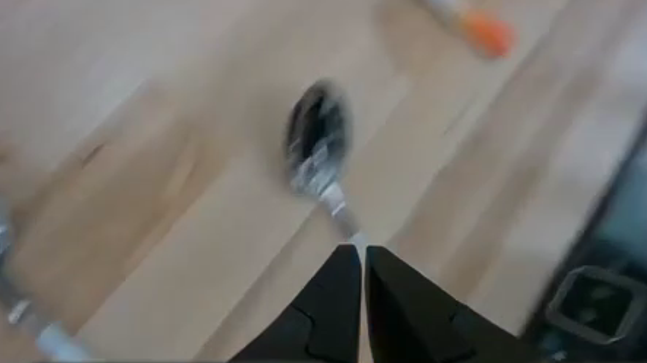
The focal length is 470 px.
1. For this image, determine the depth of the orange handle at pixel (x=487, y=34). Answer in metres. Roughly is fine.
The depth is 0.25 meters.
2. Work out how far the surface at (x=370, y=89) is from the camera's viewpoint. Answer in metres. Roughly is fine.
Around 0.22 meters.
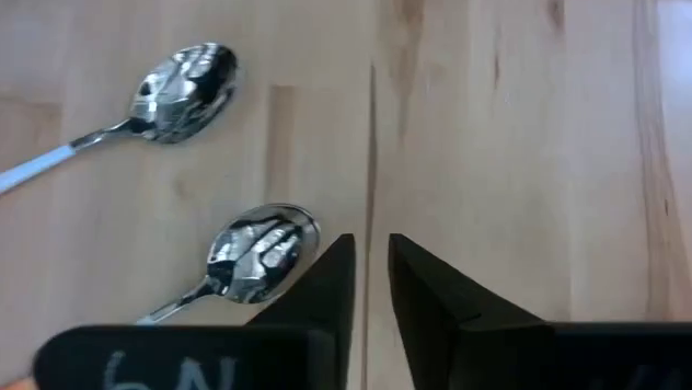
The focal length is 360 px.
3. For this image, determine the depth of the surface at (x=668, y=22). Answer in metres. Roughly is fine.
The depth is 0.16 meters.
4. Work out how far the surface at (x=541, y=203) is from the camera's viewpoint. Answer in metres. Roughly is fine.
Around 0.15 meters.
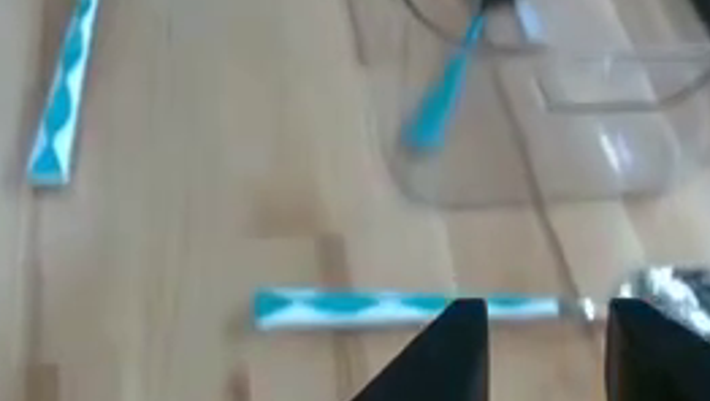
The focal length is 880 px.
5. For this image, determine the depth of the surface at (x=350, y=182). Answer in metres. Roughly is fine.
The depth is 0.39 meters.
6. Work out how far the surface at (x=20, y=386) is from the camera's viewpoint. Answer in metres. Roughly is fine.
Around 0.33 meters.
